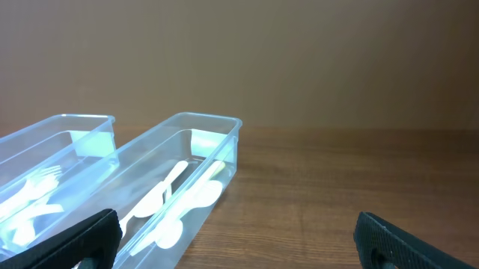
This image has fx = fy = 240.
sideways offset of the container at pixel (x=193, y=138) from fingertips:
left: 8.6 cm
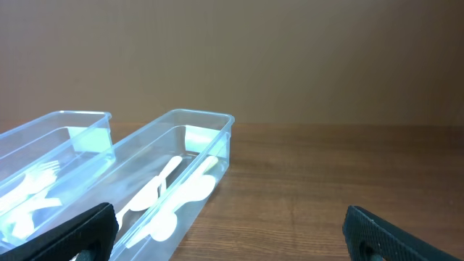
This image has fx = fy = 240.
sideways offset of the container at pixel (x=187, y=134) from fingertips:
left: 8.6 cm
